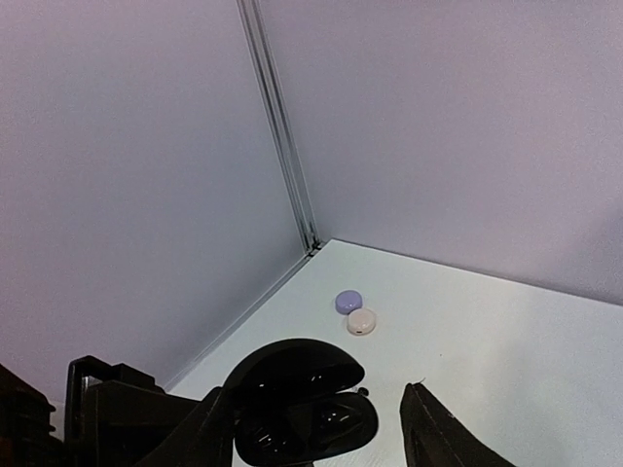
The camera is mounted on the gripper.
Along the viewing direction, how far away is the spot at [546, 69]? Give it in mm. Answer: 337 mm
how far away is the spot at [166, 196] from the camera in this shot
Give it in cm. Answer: 52.2 cm
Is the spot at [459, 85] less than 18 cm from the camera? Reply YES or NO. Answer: NO
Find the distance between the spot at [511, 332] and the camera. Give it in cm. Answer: 45.0 cm
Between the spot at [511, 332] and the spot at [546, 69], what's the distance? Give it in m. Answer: 0.399 m
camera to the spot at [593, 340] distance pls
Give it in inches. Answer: 14.9 in
